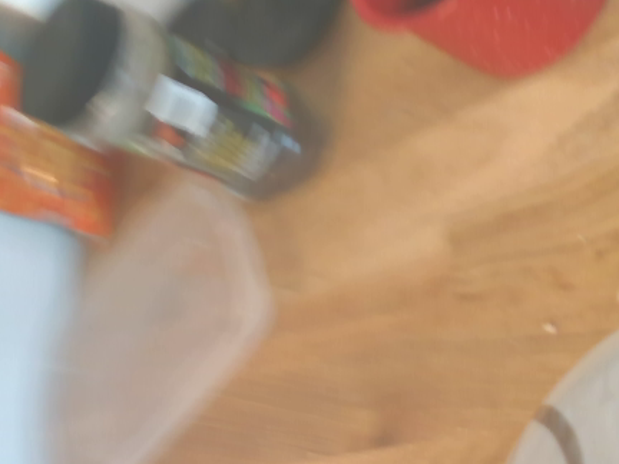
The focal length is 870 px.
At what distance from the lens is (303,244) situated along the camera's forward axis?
47.0 cm

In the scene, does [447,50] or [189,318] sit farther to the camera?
[189,318]

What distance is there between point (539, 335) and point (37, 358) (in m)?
0.430

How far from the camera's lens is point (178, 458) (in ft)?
1.623

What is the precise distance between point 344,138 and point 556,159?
0.133 meters

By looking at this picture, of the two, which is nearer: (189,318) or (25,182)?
(189,318)

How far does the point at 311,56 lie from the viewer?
514mm

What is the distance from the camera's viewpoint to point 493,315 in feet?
1.219

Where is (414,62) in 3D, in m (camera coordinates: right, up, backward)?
(0.053, 0.086, -0.445)

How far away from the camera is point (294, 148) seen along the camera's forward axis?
0.464 m

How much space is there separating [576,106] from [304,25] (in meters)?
0.198

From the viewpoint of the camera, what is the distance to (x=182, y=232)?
1.822ft

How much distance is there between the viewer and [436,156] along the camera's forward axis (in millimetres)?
417

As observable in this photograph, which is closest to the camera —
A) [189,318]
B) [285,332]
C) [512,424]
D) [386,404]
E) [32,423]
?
[512,424]

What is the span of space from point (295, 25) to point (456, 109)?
0.483ft

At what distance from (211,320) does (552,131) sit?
22.9cm

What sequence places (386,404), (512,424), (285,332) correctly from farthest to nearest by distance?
(285,332)
(386,404)
(512,424)

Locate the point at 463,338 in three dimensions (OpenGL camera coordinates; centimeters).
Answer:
(6.7, -4.6, -37.9)

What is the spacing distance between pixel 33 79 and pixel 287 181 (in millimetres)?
142

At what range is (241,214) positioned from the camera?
1.676ft

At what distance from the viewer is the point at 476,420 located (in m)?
0.365

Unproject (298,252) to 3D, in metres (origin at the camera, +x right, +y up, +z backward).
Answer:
(-0.006, -0.011, -0.470)

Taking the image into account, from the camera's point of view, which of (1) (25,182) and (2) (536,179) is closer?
(2) (536,179)
